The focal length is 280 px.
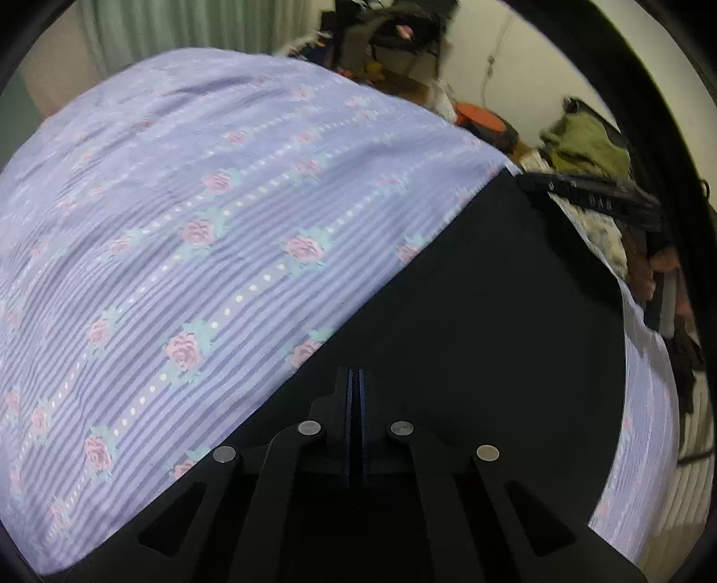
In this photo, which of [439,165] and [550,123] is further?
[550,123]

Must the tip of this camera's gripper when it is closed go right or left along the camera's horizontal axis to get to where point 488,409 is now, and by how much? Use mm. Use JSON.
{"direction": "right", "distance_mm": 74}

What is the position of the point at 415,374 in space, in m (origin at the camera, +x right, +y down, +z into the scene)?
(0.031, 0.036, 0.137)

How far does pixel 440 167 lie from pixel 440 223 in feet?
0.262

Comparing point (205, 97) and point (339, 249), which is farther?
point (205, 97)

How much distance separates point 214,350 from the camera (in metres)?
0.131

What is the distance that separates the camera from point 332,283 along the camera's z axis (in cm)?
16.0

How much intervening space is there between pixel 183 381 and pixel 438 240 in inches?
7.29

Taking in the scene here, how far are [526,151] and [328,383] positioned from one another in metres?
1.844

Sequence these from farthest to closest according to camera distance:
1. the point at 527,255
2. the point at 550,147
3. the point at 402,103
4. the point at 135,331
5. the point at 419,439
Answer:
the point at 550,147, the point at 402,103, the point at 527,255, the point at 135,331, the point at 419,439

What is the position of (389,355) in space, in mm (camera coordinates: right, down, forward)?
(18, 27, 141)

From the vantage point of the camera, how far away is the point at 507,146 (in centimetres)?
117.8

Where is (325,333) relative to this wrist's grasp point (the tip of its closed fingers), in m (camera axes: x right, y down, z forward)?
(-0.016, -0.019, 0.016)

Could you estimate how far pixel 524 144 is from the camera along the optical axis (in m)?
1.263

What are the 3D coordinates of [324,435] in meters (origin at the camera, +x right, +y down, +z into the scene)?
(-0.009, 0.038, 0.073)

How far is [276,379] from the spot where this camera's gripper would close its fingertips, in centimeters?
4.0

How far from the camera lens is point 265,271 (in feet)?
0.507

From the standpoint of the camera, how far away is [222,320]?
0.453 ft

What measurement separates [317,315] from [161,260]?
0.110 m

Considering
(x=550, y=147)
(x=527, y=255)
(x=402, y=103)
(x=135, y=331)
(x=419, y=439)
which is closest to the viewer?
(x=419, y=439)

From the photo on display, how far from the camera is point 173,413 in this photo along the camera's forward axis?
0.113 m

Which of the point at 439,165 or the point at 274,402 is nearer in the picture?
the point at 274,402

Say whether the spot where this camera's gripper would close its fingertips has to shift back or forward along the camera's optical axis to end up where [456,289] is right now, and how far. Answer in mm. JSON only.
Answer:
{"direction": "forward", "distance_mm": 37}

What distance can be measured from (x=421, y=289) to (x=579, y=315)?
15.4 cm

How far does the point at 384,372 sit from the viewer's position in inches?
5.36

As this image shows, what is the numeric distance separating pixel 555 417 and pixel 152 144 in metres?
0.429

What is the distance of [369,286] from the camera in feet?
0.535
